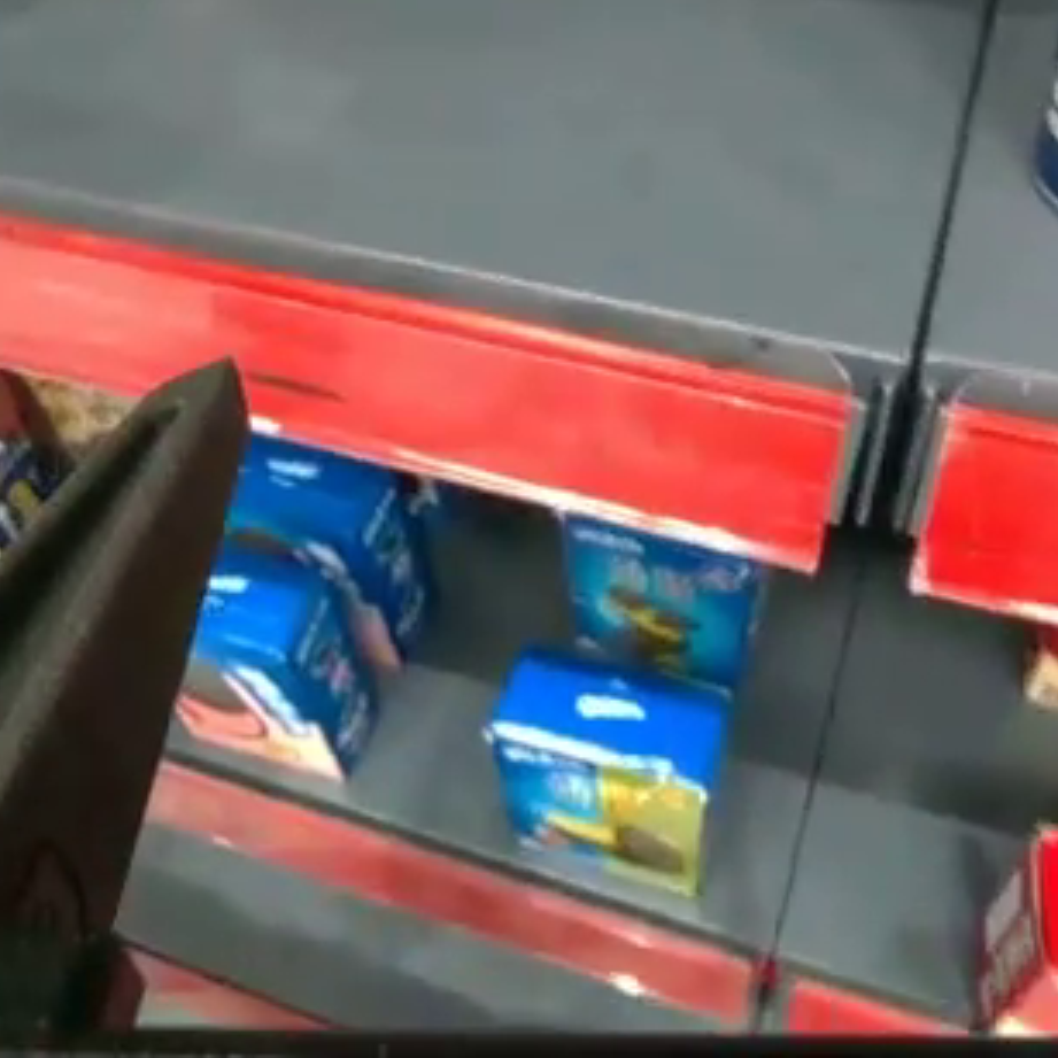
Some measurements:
Q1. Hey, how wide's the waffle box at x=604, y=732?
A1. The physical width of the waffle box at x=604, y=732 comes out to 9.0 cm.

Q2. Say the depth of the glossy red edge strip at x=591, y=939.
A2. The glossy red edge strip at x=591, y=939 appears at a camera distance of 53.3 cm.

